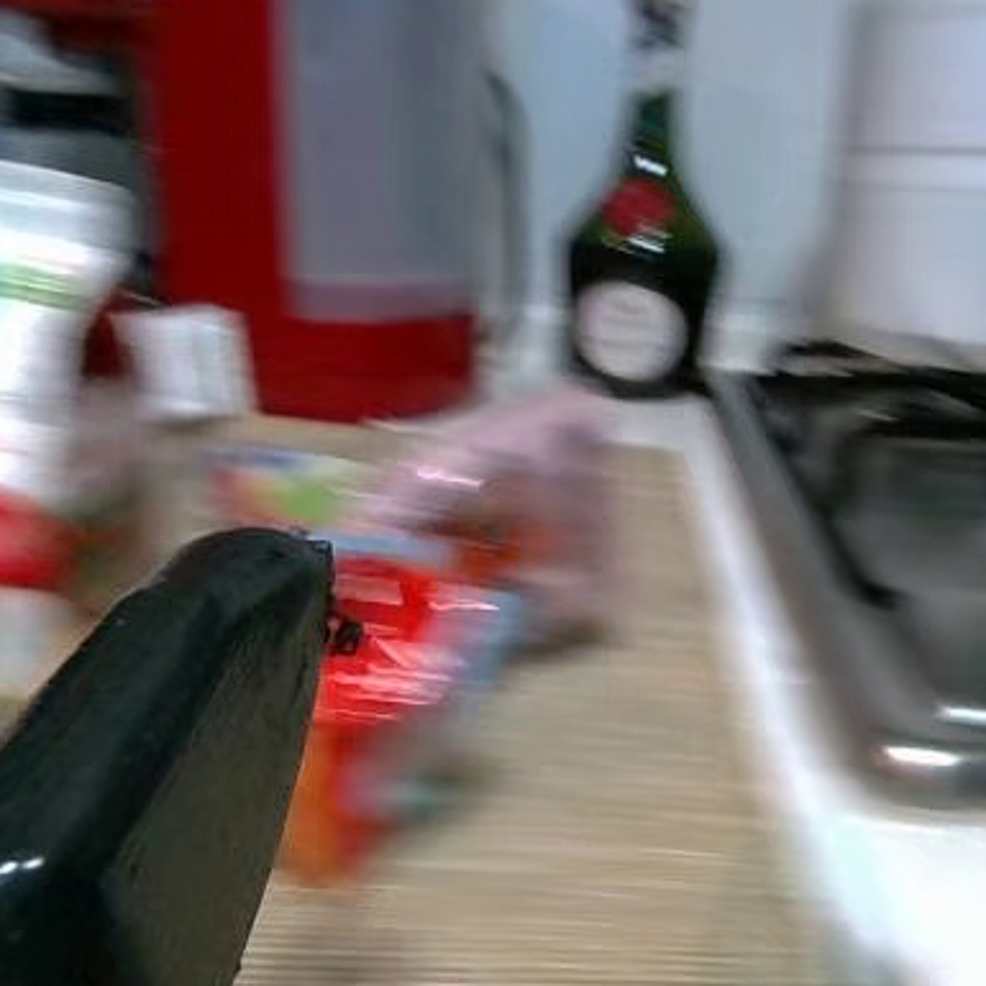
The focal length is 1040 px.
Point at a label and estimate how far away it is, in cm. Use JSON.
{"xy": [628, 326], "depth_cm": 58.2}
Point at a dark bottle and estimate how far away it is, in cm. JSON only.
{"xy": [644, 254], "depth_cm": 57.3}
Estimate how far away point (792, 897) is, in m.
0.181
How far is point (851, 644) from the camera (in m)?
0.259
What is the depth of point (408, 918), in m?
0.169
